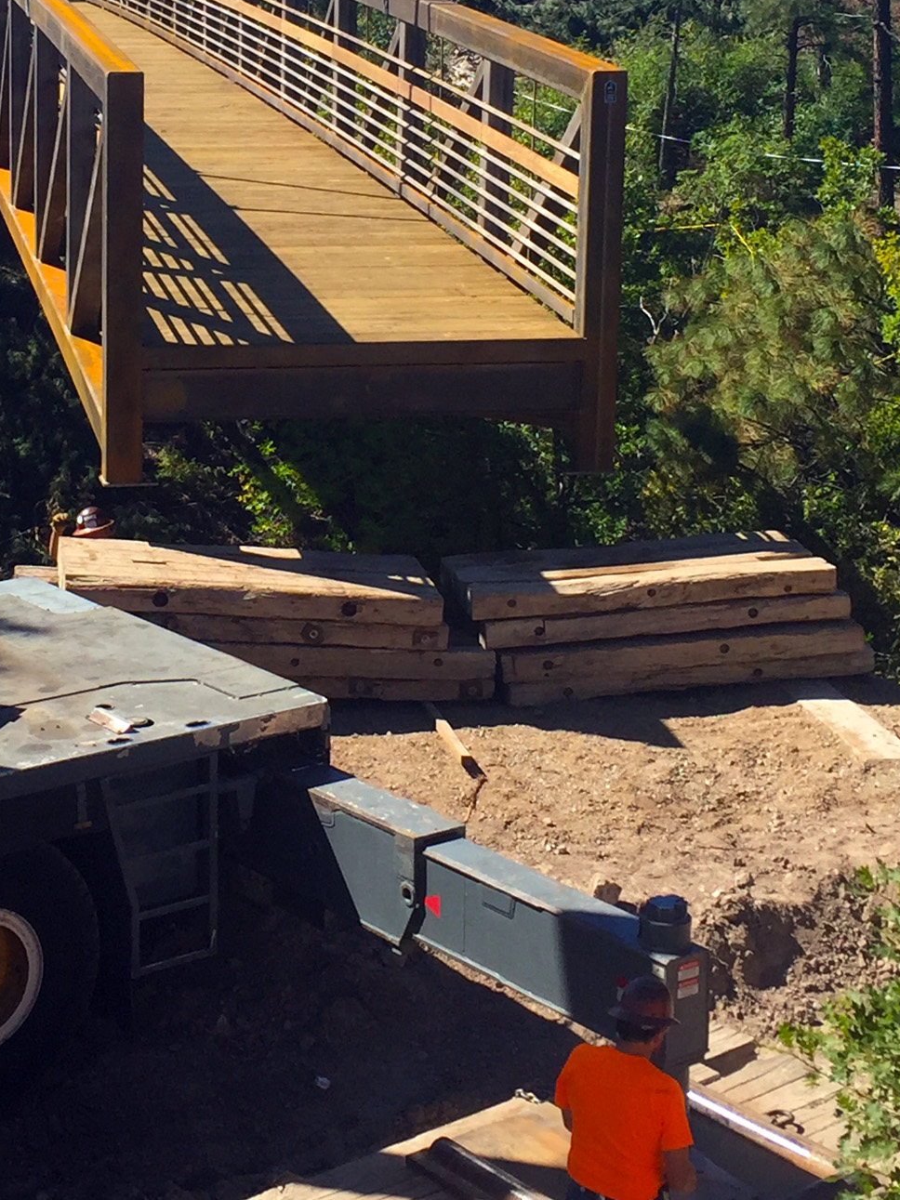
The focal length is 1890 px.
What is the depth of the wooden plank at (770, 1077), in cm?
704.3
